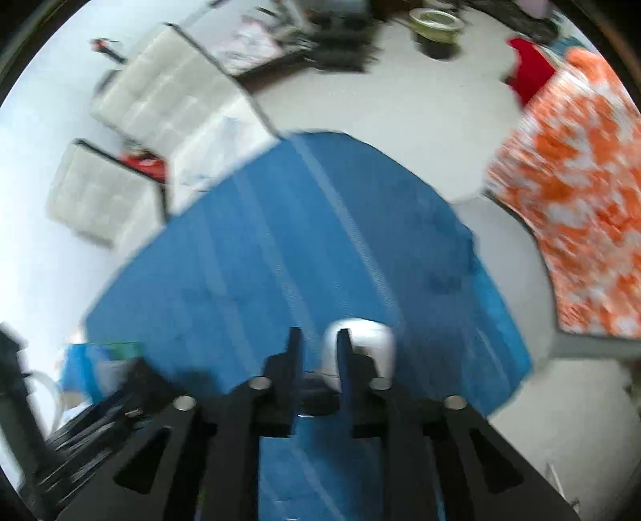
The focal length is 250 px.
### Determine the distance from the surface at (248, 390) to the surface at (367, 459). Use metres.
about 0.160 metres

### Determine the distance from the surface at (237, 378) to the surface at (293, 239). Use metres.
about 0.137 metres

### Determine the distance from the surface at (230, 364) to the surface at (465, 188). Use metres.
about 0.982 metres

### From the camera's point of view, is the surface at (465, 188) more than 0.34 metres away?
yep

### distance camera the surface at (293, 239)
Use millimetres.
about 199 millimetres

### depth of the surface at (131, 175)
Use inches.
about 27.7 inches

